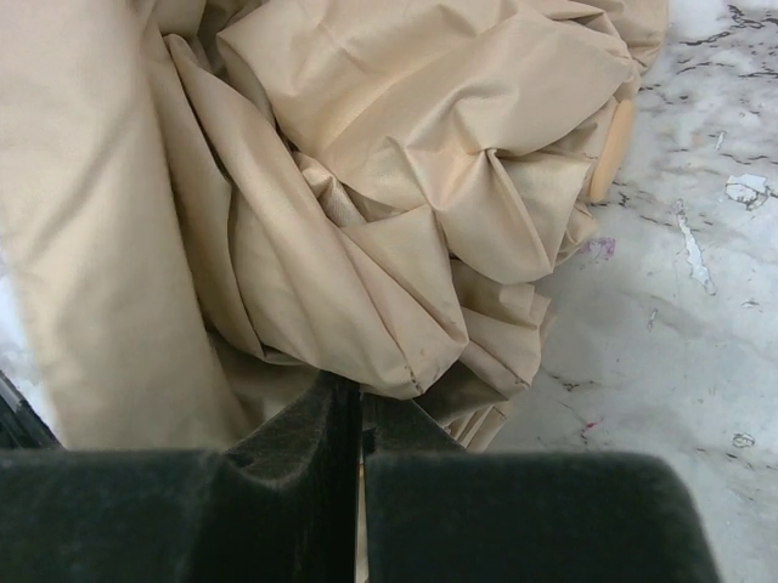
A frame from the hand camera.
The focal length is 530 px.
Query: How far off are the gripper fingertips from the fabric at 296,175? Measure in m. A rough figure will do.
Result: 0.06
